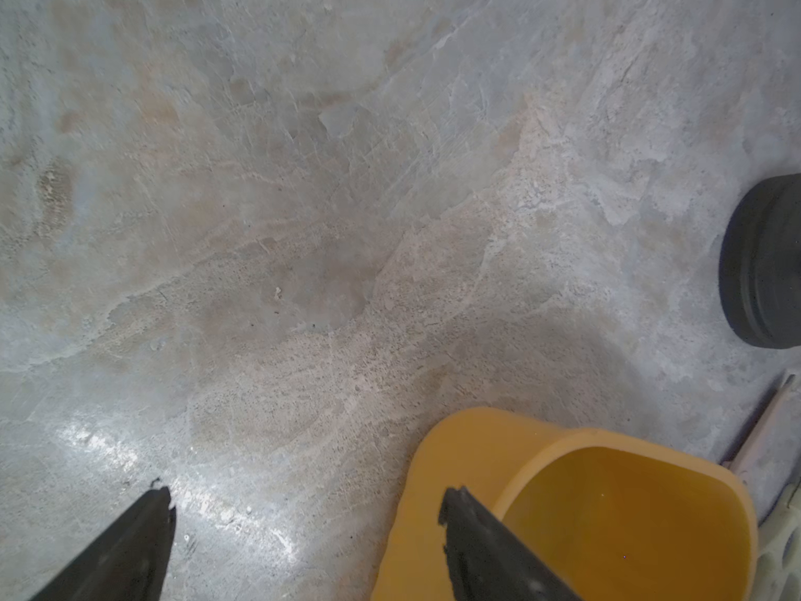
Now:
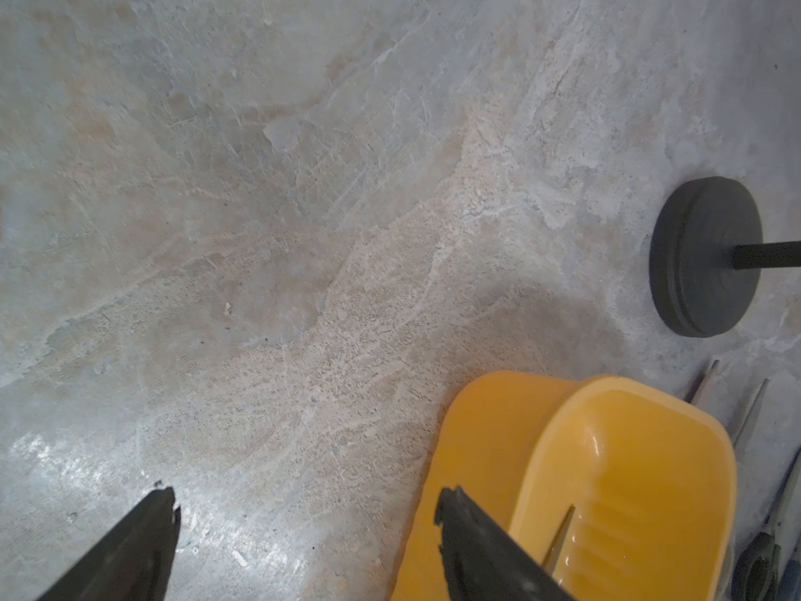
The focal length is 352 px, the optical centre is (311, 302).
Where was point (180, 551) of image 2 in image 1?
[222, 527]
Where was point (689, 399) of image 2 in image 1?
[754, 418]
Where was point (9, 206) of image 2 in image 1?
[80, 184]
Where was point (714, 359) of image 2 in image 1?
[789, 374]
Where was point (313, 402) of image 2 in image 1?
[357, 391]
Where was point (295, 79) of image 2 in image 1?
[352, 65]
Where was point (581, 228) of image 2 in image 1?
[644, 226]
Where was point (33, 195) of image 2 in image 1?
[101, 175]
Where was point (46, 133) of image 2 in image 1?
[115, 116]
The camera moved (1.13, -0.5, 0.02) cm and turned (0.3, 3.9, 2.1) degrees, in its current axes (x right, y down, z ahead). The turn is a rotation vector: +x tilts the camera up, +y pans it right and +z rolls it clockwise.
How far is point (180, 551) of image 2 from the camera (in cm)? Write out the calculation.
In image 1: (222, 527)
Lens distortion: small, but non-square pixels can throw off triangulation
Estimated depth ≈ 15.6 cm
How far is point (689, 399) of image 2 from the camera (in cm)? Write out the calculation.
In image 1: (754, 418)
Lens distortion: small, but non-square pixels can throw off triangulation
Estimated depth ≈ 27.8 cm
